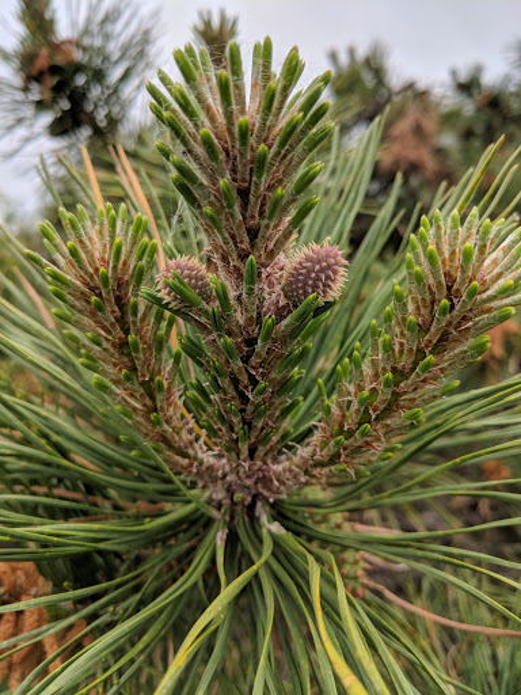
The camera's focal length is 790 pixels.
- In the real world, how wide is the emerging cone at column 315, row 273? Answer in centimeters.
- 1.6cm.
